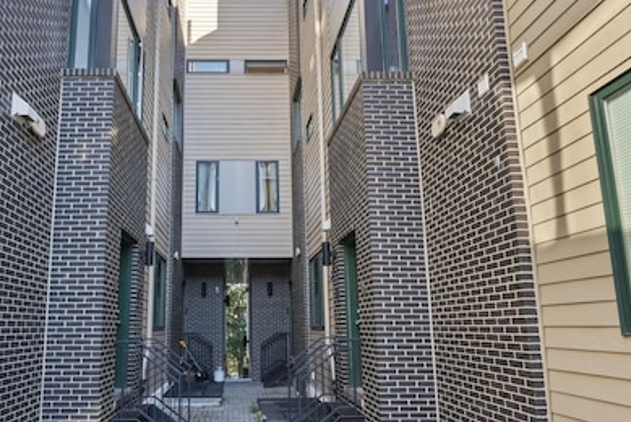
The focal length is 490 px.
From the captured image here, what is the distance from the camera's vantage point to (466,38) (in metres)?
4.71

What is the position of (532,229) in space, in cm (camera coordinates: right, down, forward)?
(149, 15, 375)

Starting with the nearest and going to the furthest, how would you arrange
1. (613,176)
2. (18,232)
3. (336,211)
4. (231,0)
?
1. (613,176)
2. (18,232)
3. (336,211)
4. (231,0)

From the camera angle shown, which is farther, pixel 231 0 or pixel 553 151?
pixel 231 0

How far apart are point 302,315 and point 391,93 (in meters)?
5.96

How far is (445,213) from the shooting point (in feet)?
16.6

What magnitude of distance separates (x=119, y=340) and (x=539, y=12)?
527 centimetres

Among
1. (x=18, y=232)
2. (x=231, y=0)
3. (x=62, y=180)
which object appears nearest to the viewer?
(x=18, y=232)

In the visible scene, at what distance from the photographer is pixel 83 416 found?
4.41 metres

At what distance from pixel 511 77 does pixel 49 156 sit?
426 centimetres

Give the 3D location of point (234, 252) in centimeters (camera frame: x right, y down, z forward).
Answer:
(-209, 106, 1234)

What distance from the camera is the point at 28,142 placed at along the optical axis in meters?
4.29

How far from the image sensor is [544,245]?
11.9 feet

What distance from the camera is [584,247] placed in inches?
127

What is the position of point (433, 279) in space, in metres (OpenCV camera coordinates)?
(1.18, 0.73, 5.32)

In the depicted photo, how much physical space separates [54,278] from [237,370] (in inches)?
370

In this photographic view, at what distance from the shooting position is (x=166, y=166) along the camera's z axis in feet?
32.7

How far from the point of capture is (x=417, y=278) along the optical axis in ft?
17.9

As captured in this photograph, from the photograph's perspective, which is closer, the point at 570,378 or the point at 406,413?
the point at 570,378

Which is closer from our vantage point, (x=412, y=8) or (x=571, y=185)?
(x=571, y=185)

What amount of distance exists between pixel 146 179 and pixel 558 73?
613 cm

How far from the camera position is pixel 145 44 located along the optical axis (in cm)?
799

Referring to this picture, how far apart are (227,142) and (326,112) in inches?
198
